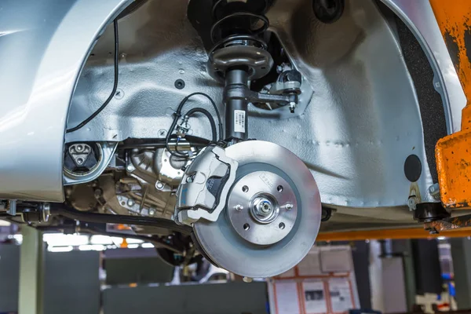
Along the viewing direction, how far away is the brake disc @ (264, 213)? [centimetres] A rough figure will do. I'd estimate 129 centimetres.
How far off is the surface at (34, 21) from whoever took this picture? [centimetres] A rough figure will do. Close to 122 centimetres.
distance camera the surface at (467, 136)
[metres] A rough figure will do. Estimated at 1.21 metres.
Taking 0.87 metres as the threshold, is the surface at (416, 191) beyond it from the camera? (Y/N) Y.
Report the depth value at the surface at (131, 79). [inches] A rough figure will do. I'd say 59 inches.
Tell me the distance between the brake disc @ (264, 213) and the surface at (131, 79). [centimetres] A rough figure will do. Approximately 46 centimetres.
